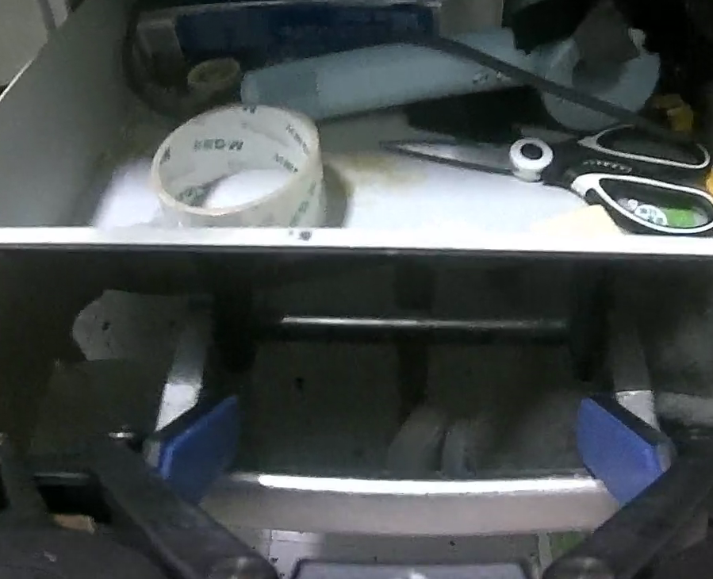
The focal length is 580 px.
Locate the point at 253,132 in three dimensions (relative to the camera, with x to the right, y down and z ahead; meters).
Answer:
(-0.056, -0.084, 0.307)

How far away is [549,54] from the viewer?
0.294 metres

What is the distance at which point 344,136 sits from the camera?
33.8 centimetres

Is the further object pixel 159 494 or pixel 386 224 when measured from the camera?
pixel 386 224

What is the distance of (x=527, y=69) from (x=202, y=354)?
0.862 feet

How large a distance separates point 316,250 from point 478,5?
0.921 feet

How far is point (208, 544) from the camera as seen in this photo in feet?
0.216

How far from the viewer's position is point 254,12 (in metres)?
0.343

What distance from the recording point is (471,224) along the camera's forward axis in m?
0.293

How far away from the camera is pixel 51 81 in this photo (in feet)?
0.905

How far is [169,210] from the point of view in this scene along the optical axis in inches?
10.62

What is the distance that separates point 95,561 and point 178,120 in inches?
13.56

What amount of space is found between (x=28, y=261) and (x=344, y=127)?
255mm

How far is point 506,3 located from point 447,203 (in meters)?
0.142

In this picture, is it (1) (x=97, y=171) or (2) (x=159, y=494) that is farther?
(1) (x=97, y=171)

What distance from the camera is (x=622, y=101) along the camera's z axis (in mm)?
311

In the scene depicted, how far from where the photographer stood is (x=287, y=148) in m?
0.305

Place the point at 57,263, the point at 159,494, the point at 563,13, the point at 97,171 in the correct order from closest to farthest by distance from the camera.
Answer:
the point at 159,494, the point at 57,263, the point at 563,13, the point at 97,171

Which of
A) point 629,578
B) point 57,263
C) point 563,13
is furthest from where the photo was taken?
point 563,13

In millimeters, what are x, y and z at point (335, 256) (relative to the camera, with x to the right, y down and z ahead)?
(-4, -6, 112)

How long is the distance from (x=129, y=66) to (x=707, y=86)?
37.8cm

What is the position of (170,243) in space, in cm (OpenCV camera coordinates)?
(-3.4, -0.8, 10.6)

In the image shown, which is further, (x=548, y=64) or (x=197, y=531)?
(x=548, y=64)
